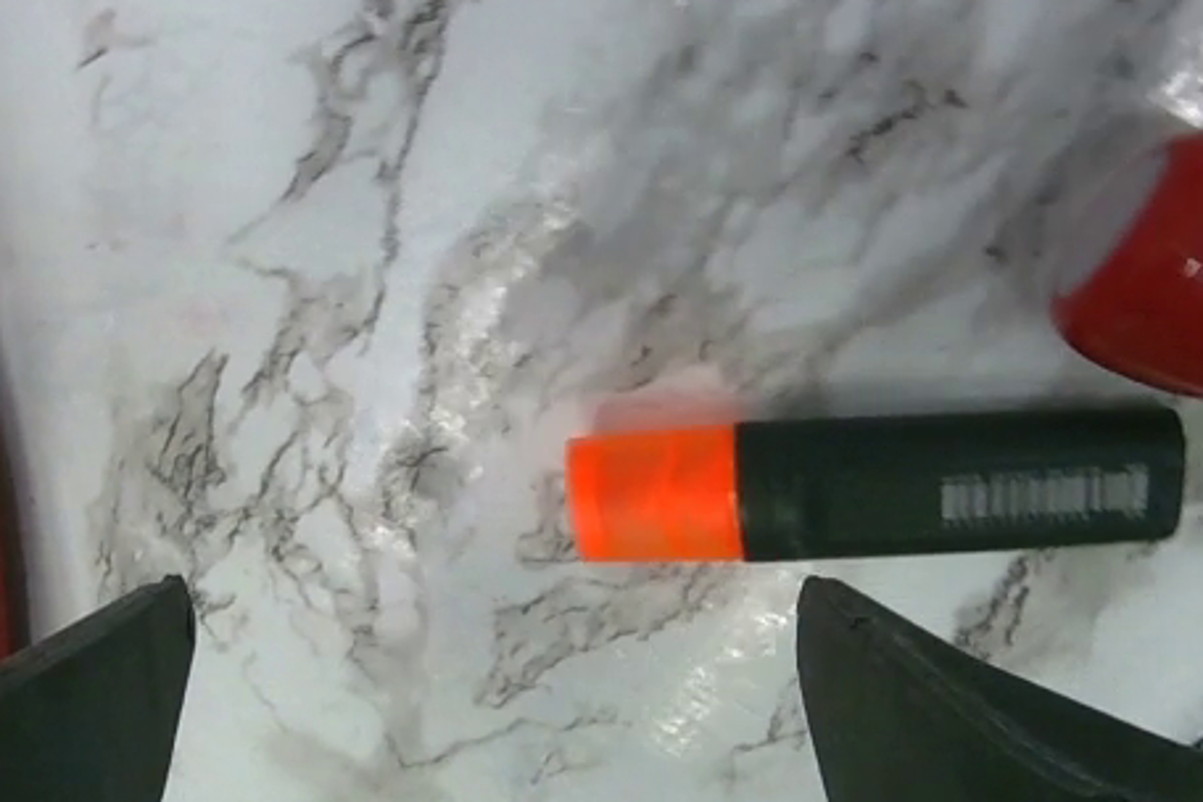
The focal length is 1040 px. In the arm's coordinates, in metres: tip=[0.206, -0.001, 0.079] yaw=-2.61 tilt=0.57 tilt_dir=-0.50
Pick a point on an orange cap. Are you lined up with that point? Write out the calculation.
Orange cap: pixel (655, 494)
Spot straight below the gripper: (589, 474)
Gap right in the image ≈ 0.013 m
Gap up in the image ≈ -0.002 m
Image right, in the arm's axes = (cos(yaw), sin(yaw)) = (cos(-2.61), sin(-2.61)) = (-0.862, -0.507)
Image up, in the arm's axes = (-sin(yaw), cos(yaw)) = (0.507, -0.862)
Move = gap right × image right + gap up × image up = 0.013 × (-0.862, -0.507) + (-0.002) × (0.507, -0.862) = (-0.012, -0.005) m
Goal = tip + move = (0.206, -0.001) + (-0.012, -0.005) = (0.194, -0.006) m
Distance to move = √((-0.012)² + (-0.005)²) = 0.013 m
Lined up (within 0.02 m)? 0.013 < 0.02, so yes
